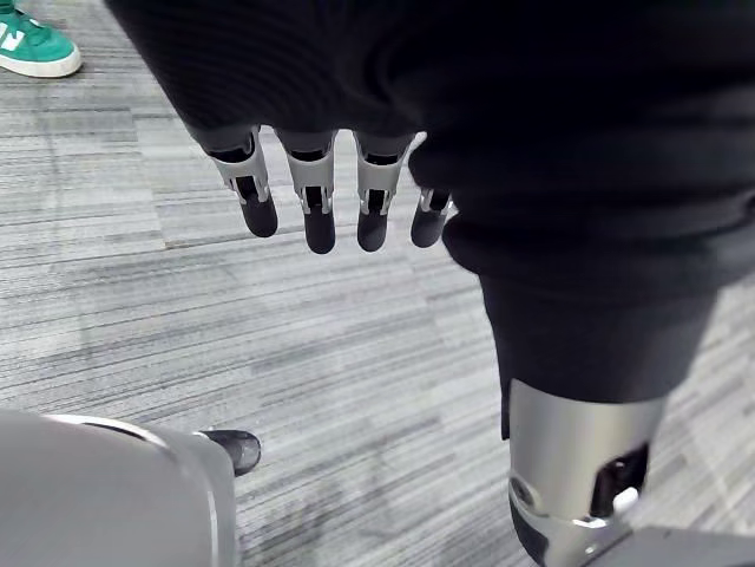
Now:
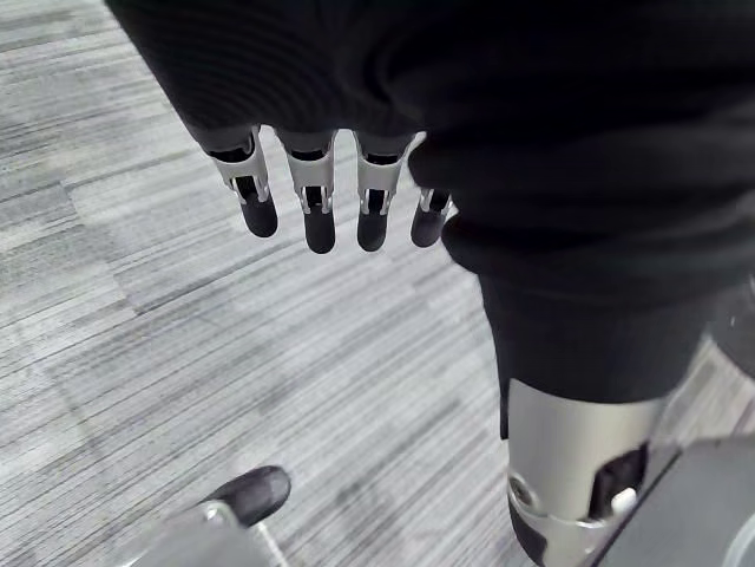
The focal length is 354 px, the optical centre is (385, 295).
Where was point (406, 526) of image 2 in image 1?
[355, 519]
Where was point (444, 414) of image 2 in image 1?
[421, 425]
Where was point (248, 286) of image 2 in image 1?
[274, 253]
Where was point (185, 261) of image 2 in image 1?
[224, 213]
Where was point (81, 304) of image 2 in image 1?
[119, 222]
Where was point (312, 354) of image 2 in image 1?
[314, 333]
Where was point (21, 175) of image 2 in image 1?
[100, 92]
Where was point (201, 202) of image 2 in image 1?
hidden
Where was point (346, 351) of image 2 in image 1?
[346, 339]
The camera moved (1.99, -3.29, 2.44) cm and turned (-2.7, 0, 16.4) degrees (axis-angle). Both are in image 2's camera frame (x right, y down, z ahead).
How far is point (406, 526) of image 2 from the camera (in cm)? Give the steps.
In image 1: (355, 519)
Lens distortion: small
Without the rotation = (355, 519) rotated by (2.7, 0, -16.4) degrees = (416, 496)
Parallax in y = 496 - 526 = -30 px
Pixels from centre = 496 - 295 = 201 px
Depth = (focal length * move down - pixels from centre * move ahead) / parallax = (354 * (-3.29) - 201 * 2.44) / (-30) = (-1164.66 - 490.44) / (-30) = -1655.1 / (-30) = 55.2 cm
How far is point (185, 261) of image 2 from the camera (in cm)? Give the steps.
In image 1: (224, 213)
Lens distortion: small
Without the rotation = (224, 213) rotated by (2.7, 0, -16.4) degrees = (203, 245)
Parallax in x = 203 - 185 = 18 px
Pixels from centre = 203 - 385 = -182 px
Depth = (focal length * move right - pixels from centre * move ahead) / parallax = (354 * 1.99 - (-182) * 2.44) / 18 = (704.46 - (-444.08)) / 18 = 1148.54 / 18 = 63.8 cm
